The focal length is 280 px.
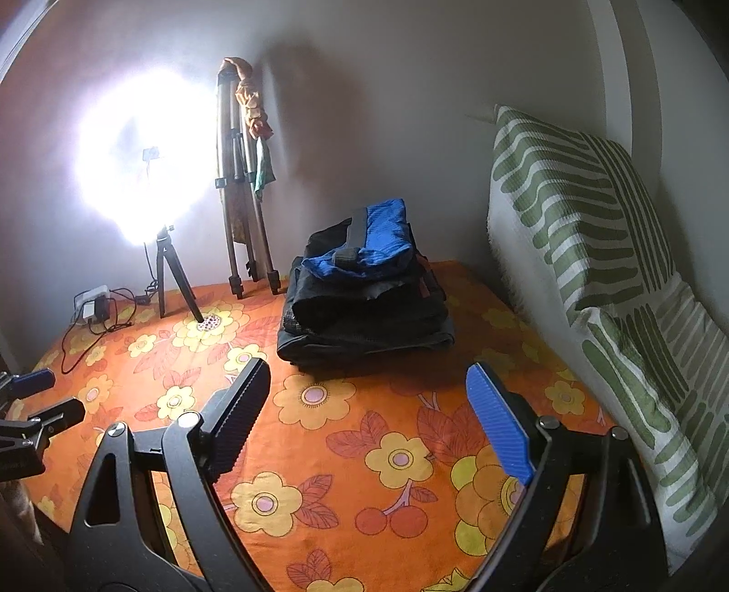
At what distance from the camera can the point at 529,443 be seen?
0.217 feet

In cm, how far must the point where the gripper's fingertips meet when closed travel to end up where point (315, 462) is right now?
20.1

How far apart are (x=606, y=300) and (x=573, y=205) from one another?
0.19m

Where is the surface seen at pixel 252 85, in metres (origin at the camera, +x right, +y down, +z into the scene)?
(-0.205, -0.373, 0.381)

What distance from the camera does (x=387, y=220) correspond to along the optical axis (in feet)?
1.44

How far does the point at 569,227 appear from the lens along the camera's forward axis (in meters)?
0.41

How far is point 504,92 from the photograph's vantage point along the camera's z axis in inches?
19.74

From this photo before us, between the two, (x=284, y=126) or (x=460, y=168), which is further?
(x=460, y=168)

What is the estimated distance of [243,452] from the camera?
257 millimetres

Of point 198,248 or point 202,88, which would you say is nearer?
point 202,88

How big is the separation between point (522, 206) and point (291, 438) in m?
0.58

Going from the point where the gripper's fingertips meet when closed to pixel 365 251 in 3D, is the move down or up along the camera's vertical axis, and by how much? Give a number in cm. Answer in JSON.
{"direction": "up", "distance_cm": 8.5}

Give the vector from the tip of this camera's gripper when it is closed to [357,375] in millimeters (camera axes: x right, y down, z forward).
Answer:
(-12, 79, 240)

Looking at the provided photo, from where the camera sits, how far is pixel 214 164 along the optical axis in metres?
0.50

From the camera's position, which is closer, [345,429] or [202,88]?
[345,429]

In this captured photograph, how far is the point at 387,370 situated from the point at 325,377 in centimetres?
8.5

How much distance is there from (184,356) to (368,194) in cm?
50.0

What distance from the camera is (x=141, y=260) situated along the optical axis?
557 mm

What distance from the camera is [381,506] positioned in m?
0.21

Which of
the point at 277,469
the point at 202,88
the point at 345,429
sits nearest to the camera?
the point at 277,469

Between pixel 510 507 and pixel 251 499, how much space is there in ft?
0.86

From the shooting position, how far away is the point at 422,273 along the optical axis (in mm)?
366

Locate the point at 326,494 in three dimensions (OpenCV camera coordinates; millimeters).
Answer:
(-38, 202, 223)

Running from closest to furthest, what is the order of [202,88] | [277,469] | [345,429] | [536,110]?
1. [277,469]
2. [345,429]
3. [202,88]
4. [536,110]

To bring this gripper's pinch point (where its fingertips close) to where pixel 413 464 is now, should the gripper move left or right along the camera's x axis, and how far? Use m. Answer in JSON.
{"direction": "right", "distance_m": 0.049}

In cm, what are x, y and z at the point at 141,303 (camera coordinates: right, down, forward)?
(-57.9, 3.2, 55.9)

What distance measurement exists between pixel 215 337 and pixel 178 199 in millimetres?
335
